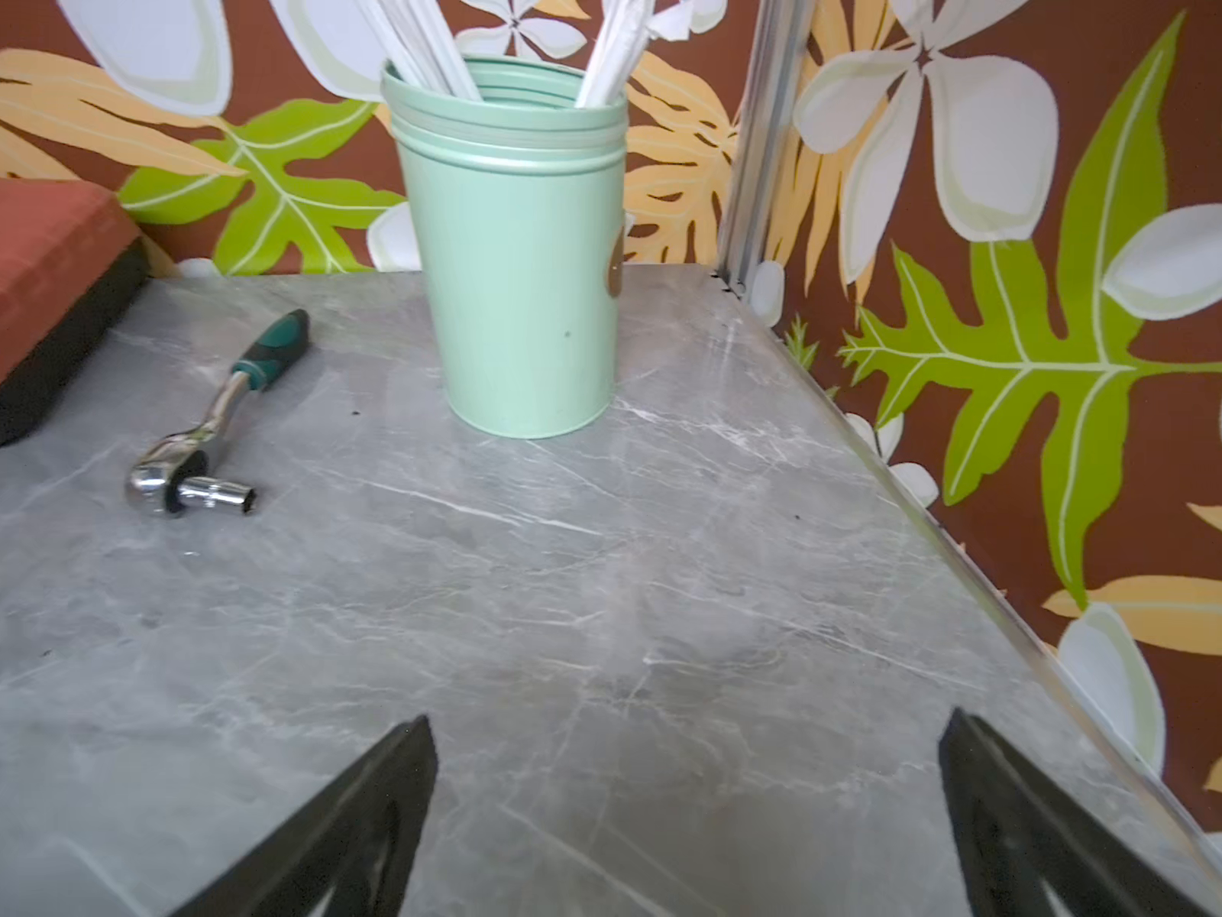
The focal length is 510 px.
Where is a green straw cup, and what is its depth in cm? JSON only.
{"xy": [513, 163], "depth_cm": 20.7}
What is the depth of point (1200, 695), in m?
0.23
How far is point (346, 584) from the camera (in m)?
0.22
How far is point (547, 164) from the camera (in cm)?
21.1
